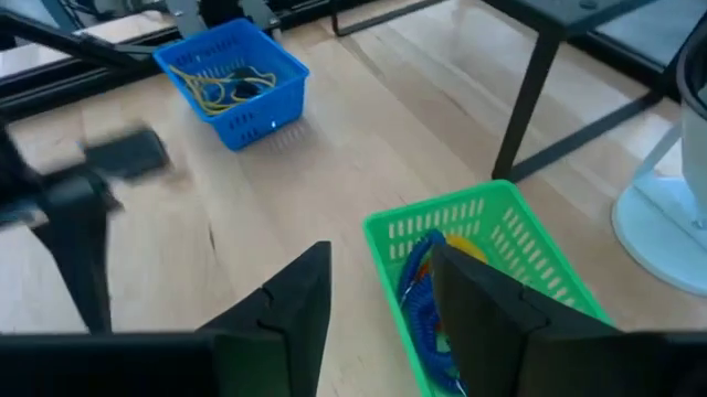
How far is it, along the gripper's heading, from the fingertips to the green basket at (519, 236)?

0.132 m

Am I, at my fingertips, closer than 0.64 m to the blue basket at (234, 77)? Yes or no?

yes

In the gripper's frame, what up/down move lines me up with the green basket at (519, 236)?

down by 0.060 m

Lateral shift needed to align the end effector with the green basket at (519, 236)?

right by 0.108 m

